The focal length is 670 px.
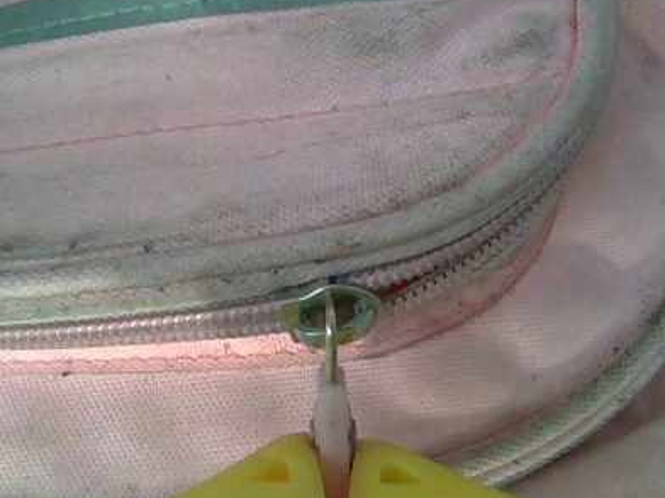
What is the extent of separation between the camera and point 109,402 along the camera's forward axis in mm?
115

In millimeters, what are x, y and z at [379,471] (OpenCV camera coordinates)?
(6, 27, 82)

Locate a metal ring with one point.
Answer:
[338, 310]

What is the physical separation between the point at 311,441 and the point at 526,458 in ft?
0.13

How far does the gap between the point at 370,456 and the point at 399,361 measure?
0.03m

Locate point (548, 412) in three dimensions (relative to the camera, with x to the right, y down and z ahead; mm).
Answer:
(36, 27, 112)

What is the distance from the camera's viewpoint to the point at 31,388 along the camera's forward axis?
0.12 metres

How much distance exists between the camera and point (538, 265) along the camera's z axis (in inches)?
4.58

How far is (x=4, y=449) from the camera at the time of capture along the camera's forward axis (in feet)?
0.38

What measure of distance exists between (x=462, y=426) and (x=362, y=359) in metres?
0.02

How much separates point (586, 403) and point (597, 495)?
0.02m

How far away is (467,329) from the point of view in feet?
0.38

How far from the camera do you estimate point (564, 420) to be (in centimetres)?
11.1

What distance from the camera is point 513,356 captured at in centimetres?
11.2

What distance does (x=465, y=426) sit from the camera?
0.367 ft
